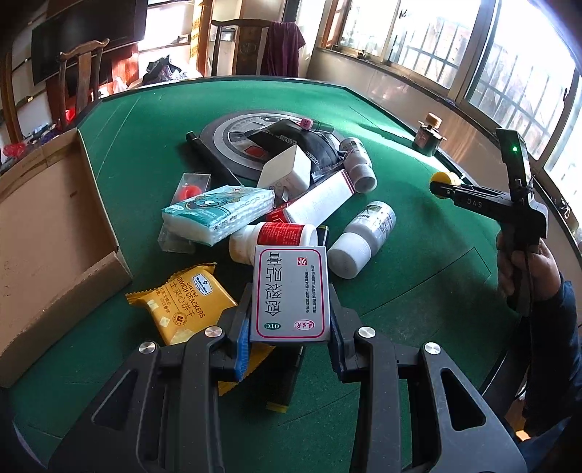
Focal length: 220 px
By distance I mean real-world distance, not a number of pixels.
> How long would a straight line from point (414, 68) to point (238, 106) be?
It comes to 156.4cm.
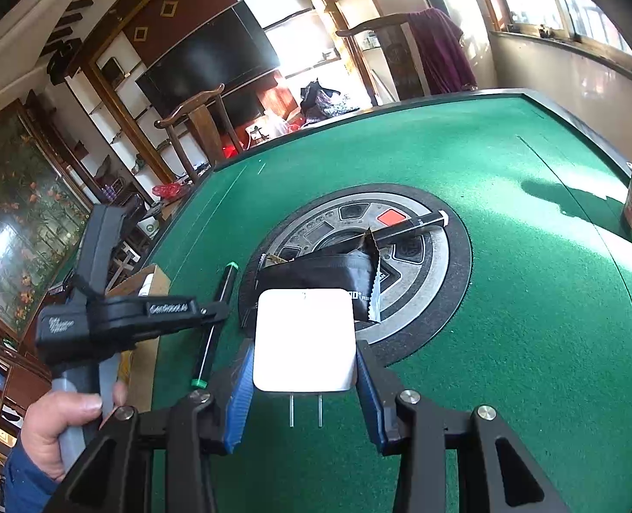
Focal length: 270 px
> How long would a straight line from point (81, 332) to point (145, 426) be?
It comes to 10.2cm.
